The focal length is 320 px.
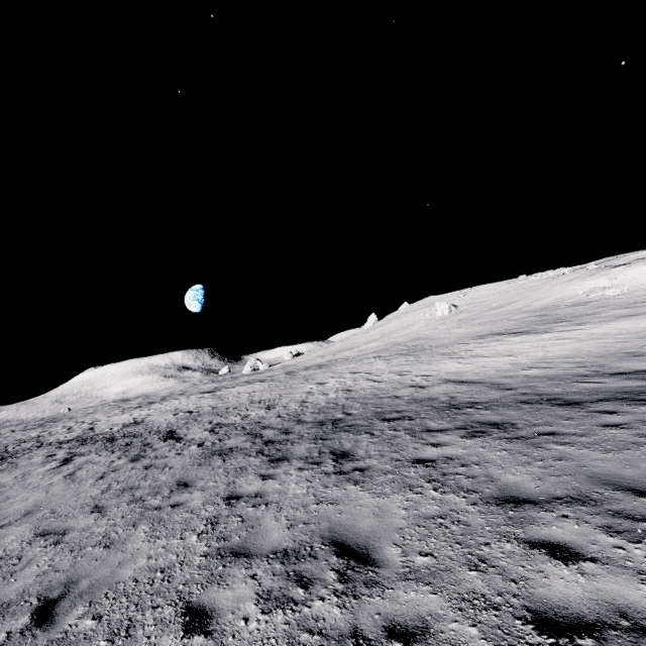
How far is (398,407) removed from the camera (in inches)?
492

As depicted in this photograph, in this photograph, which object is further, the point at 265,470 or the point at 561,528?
the point at 265,470

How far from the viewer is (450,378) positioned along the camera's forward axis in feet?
53.4

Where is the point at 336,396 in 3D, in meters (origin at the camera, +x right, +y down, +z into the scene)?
(0.76, 4.06, 17.91)

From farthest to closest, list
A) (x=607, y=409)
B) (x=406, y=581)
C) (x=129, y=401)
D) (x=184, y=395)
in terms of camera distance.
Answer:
1. (x=129, y=401)
2. (x=184, y=395)
3. (x=607, y=409)
4. (x=406, y=581)

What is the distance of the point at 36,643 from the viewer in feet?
12.3

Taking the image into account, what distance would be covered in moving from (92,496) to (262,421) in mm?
7193

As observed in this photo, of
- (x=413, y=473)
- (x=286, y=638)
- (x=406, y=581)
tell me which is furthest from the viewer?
(x=413, y=473)

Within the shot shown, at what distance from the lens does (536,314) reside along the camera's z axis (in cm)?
3086

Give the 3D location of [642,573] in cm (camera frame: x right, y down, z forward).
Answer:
(309, 243, 312)

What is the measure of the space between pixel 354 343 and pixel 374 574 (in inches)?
2183

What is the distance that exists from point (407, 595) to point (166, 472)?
8.61 m

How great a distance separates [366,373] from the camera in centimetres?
2355

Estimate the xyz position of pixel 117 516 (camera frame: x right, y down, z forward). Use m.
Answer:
(-4.50, 4.24, 7.08)

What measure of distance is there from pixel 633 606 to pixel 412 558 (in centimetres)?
202

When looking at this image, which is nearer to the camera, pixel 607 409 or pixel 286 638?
pixel 286 638

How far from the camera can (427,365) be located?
21.1 metres

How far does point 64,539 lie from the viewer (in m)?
6.41

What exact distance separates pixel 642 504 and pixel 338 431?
7575 millimetres

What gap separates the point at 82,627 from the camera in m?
3.86

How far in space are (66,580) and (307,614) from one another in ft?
13.6

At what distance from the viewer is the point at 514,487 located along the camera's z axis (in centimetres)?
515
